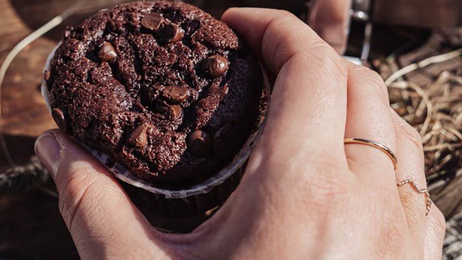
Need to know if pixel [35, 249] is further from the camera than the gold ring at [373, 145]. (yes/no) Yes
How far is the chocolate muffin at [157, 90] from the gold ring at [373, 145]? 71 mm
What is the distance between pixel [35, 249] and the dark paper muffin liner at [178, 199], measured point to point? 67 mm
